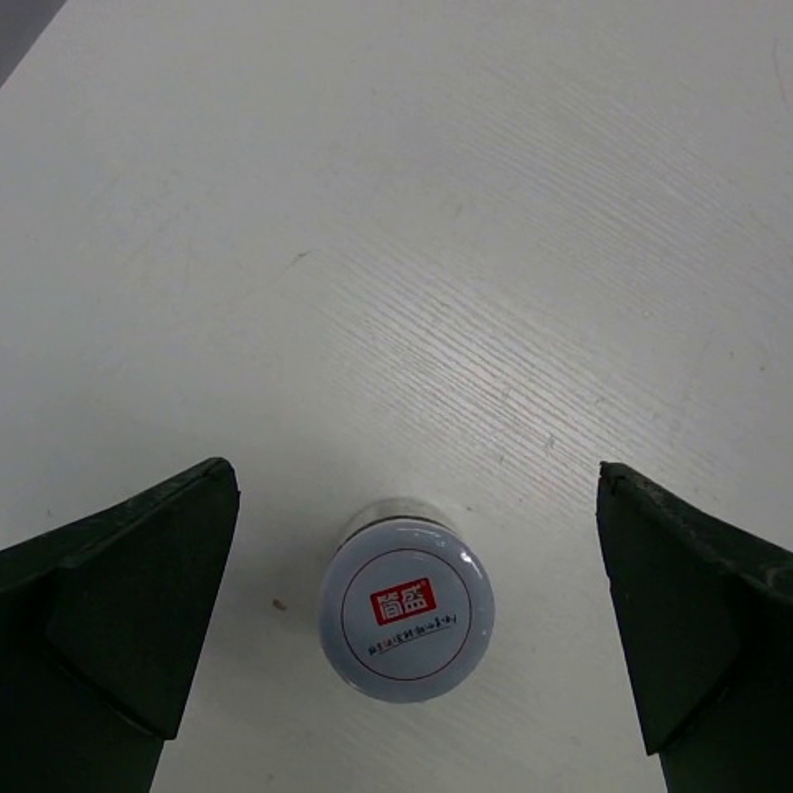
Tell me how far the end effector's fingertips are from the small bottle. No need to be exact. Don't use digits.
three inches
